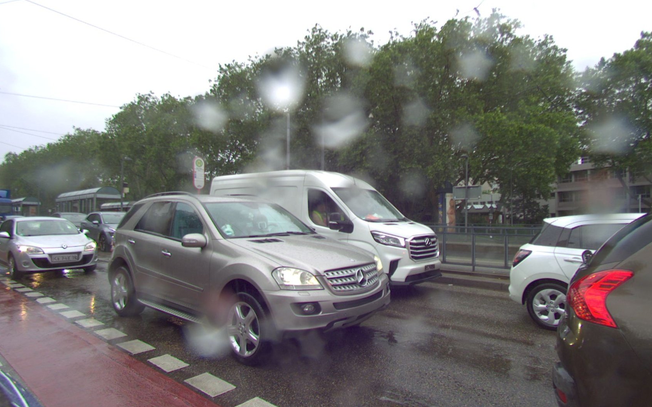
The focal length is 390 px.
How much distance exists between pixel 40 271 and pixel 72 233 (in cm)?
104

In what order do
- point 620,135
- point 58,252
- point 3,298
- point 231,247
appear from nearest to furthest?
point 231,247, point 3,298, point 58,252, point 620,135

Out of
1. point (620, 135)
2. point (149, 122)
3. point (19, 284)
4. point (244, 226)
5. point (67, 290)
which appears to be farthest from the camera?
point (149, 122)

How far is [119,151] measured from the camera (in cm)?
6469

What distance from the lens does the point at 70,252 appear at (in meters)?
9.32

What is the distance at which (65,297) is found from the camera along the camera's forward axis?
9219mm

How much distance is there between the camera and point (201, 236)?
14.2 ft

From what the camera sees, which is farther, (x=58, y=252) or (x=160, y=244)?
(x=58, y=252)

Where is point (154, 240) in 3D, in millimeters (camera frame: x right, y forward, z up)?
(-2226, 5022, -470)

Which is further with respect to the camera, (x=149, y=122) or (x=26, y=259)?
(x=149, y=122)

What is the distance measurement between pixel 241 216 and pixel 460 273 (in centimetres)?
528

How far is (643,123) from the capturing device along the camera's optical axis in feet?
130

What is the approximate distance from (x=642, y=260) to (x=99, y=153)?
7055 cm

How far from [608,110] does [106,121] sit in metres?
77.3

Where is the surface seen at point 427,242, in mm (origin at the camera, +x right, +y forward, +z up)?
(1795, 6845, -678)

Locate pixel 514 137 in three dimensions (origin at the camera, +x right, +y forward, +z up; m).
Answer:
(15.16, 30.98, 5.12)

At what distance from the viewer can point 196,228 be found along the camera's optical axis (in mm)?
4543

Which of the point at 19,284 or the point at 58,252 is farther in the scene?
the point at 58,252

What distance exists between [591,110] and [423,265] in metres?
46.6

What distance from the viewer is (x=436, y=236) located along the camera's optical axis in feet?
23.5

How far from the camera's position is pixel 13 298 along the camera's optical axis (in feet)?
22.7

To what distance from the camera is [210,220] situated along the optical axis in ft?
14.8

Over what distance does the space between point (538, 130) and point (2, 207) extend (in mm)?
45384
